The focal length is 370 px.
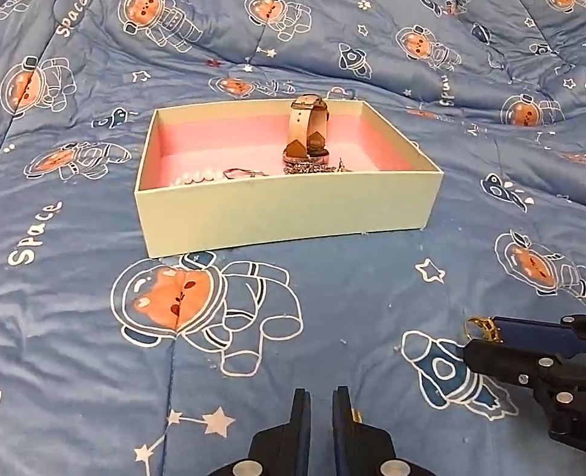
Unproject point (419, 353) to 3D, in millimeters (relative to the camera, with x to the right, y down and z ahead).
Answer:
(64, 57, 174)

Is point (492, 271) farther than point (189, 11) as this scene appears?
No

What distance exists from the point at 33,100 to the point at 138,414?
431 millimetres

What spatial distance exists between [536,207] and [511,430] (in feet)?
0.87

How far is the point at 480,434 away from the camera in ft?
0.44

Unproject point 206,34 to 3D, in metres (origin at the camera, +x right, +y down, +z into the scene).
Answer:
(-0.130, -0.303, 0.479)

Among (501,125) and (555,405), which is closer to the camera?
(555,405)

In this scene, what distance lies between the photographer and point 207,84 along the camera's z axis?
1.570 ft

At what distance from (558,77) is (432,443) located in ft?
2.12

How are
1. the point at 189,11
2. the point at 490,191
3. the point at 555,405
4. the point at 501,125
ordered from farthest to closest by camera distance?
the point at 501,125 > the point at 189,11 > the point at 490,191 > the point at 555,405

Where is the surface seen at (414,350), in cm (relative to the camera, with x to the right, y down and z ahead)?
(6.1, 5.6, 17.5)

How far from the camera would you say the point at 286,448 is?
0.08 m

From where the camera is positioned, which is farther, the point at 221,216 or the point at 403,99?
the point at 403,99

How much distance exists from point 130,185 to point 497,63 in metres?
0.68

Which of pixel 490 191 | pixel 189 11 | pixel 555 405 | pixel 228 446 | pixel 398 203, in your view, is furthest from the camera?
pixel 189 11

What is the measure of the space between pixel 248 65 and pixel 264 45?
0.04 meters

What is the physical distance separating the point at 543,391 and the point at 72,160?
0.40 m

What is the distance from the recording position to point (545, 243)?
0.28m

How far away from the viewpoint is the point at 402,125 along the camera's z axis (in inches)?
15.28

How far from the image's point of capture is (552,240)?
28.2 centimetres

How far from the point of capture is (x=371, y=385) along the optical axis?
0.515 feet

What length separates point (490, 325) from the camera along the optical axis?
18.0cm

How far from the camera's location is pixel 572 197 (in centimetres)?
34.3
